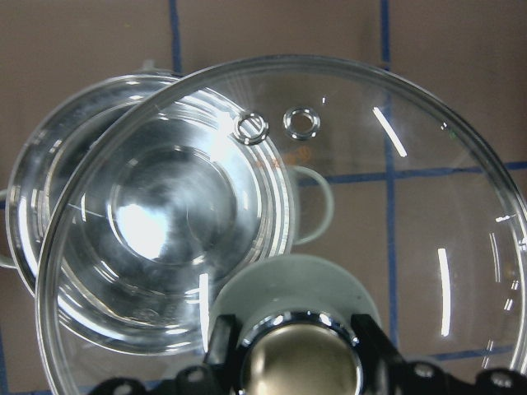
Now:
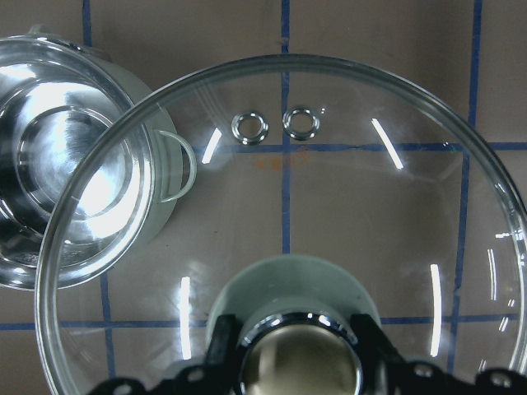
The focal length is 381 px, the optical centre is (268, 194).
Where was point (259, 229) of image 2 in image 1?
[365, 264]
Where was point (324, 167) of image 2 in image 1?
[431, 194]
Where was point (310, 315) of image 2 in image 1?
moved
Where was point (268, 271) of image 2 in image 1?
moved
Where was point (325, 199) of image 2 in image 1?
[434, 228]
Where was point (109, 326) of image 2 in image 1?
hidden
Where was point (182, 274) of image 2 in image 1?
hidden
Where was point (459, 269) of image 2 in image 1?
out of view
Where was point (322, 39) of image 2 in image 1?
[422, 60]
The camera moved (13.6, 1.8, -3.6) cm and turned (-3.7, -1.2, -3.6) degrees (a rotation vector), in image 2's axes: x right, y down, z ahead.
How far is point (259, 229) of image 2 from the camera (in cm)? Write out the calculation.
Same point in image 1: (365, 264)
Lens distortion: small
Without the rotation = (365, 264) rotated by (3.7, 1.2, 3.6) degrees = (369, 245)
Shift in x = 369 − 259 = 110 px
Pixels from centre = 369 − 268 = 101 px
Depth = (focal length × move right − pixels from centre × move ahead) ÷ shift = (381 × 13.6 − 101 × (-3.6)) ÷ 110 = (5181.6 − (-363.6)) ÷ 110 = 5545.2 ÷ 110 = 50.4 cm
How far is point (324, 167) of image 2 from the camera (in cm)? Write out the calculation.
Same point in image 1: (431, 194)
Lens distortion: small
Without the rotation = (431, 194) rotated by (3.7, 1.2, 3.6) degrees = (441, 180)
Shift in x = 441 − 324 = 117 px
Pixels from centre = 441 − 268 = 173 px
Depth = (focal length × move right − pixels from centre × move ahead) ÷ shift = (381 × 13.6 − 173 × (-3.6)) ÷ 117 = (5181.6 − (-622.8)) ÷ 117 = 5804.4 ÷ 117 = 49.6 cm
